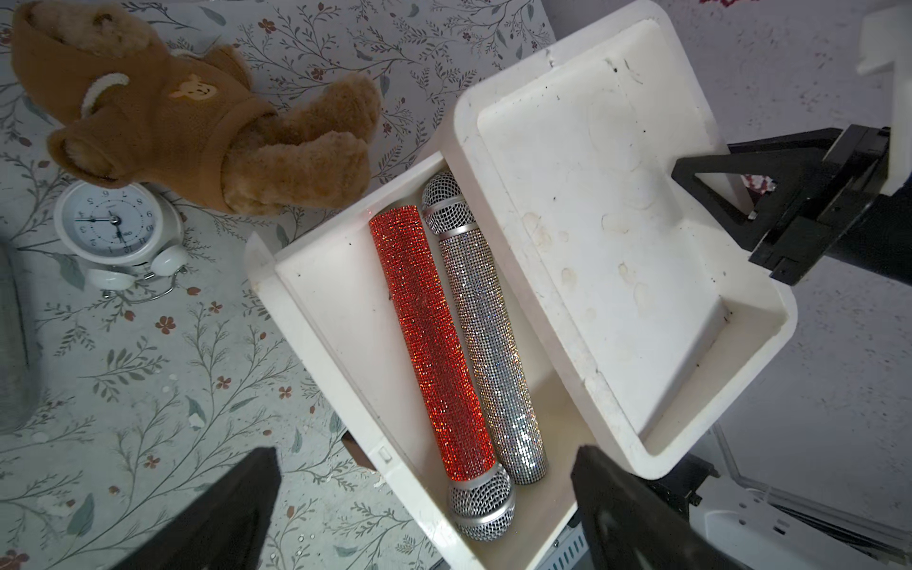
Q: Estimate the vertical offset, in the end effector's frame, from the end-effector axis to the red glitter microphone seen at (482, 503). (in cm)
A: down: 13.8 centimeters
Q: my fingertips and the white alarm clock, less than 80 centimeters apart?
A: yes
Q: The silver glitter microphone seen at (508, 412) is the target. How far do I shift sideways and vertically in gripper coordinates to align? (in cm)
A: right: 5.6 centimeters, down: 10.4 centimeters
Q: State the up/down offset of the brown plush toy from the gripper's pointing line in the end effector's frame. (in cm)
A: up: 8.3 centimeters
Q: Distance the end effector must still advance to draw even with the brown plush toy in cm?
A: 24.2 centimeters
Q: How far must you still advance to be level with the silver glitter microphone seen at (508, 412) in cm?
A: 11.1 centimeters
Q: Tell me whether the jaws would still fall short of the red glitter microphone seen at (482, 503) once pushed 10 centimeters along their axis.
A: no
